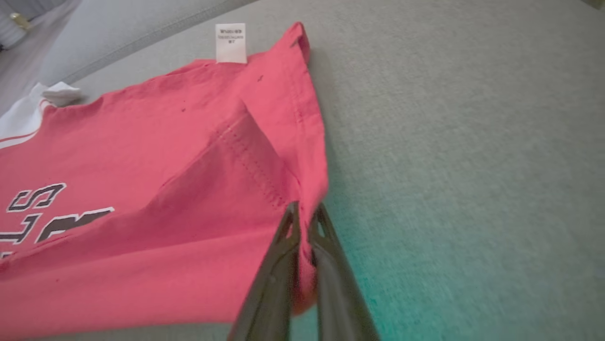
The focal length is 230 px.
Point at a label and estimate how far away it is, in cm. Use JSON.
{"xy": [229, 31], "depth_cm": 19.7}
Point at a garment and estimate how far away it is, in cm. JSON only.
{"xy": [164, 169], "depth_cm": 16.6}
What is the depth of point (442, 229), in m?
0.12
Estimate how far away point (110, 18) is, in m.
0.47
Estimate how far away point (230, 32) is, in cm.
19.8
